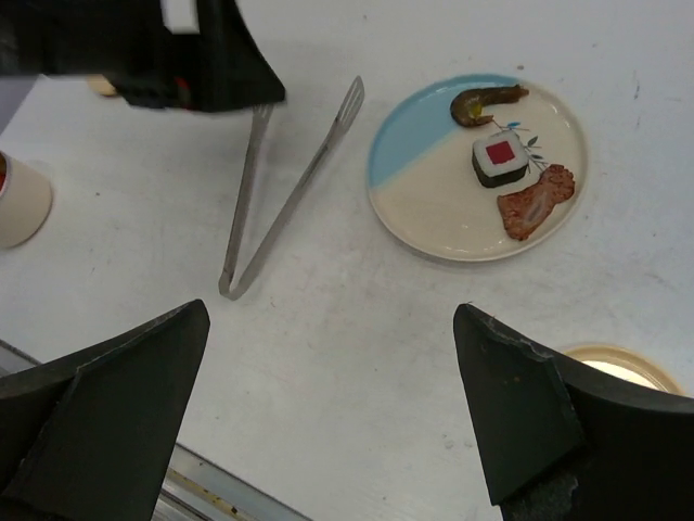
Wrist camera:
Q1. In a smallest-to-largest lineup, would putting the sushi roll after the blue-and-cream plate at (427, 194) be a mistake?
a. yes
b. no
A1. a.

Q2. If the sushi roll and the blue-and-cream plate at (427, 194) were moved into a crowded drawer, which would need the smaller clear patch, the blue-and-cream plate at (427, 194) or the sushi roll?
a. the blue-and-cream plate
b. the sushi roll
A2. b.

Q3. To drop the shrimp out of the shot soonest, which way should the camera pan, right or left?
a. left
b. right
A3. a.

Q4. If a spotlight crossed the photo starting at the left edge, would it light the shrimp after or before lighting the centre?
a. before
b. after
A4. b.

